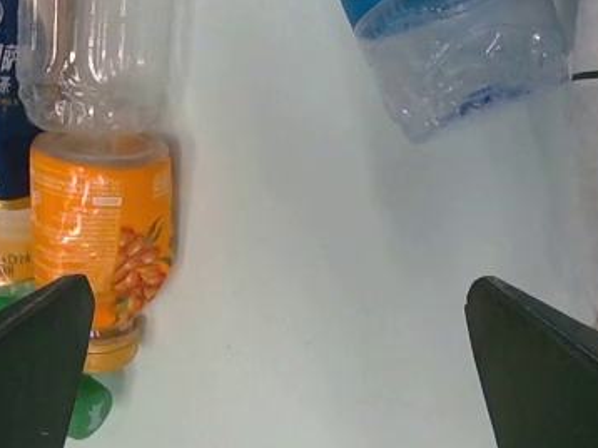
pixel (2,89) depth (from camera)	30.1 cm.
pixel (323,408) depth	30.6 cm.
pixel (131,415) minus pixel (421,443) depth	7.7 cm.
